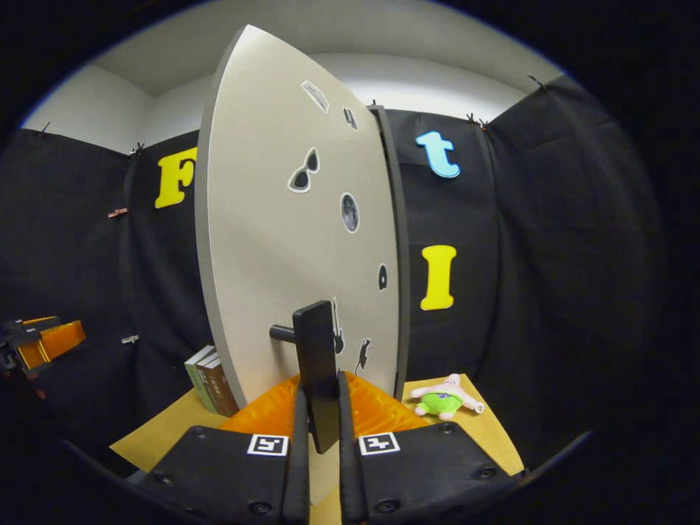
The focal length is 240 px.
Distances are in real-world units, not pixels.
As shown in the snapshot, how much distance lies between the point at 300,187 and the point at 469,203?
3.471ft

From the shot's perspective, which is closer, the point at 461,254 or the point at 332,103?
the point at 332,103

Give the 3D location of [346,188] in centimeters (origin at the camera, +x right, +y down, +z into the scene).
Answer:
(-0.2, -9.5, 25.4)

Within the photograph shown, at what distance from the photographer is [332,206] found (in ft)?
0.728

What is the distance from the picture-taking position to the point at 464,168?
983mm

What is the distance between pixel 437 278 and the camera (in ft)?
3.252

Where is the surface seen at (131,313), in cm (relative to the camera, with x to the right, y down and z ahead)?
(-89.1, 24.0, 62.5)

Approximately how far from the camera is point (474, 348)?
1058 millimetres

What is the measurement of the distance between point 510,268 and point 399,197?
901 mm

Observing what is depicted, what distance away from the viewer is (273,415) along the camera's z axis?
82mm

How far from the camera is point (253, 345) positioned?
0.124 metres

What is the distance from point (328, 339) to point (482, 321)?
1.204 m

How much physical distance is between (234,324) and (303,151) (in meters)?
0.169

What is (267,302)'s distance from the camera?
0.456 ft

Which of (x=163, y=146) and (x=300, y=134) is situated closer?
(x=300, y=134)

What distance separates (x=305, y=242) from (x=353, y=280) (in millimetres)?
96

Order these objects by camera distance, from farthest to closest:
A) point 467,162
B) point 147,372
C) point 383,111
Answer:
point 467,162 → point 147,372 → point 383,111

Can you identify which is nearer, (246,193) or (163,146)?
(246,193)

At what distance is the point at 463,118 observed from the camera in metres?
0.995

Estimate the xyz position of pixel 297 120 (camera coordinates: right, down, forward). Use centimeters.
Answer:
(-4.3, -15.0, 17.6)

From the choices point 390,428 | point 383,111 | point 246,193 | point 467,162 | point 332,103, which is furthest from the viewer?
point 467,162

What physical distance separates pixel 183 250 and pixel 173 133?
2.114 ft

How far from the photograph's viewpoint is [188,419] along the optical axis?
0.389m
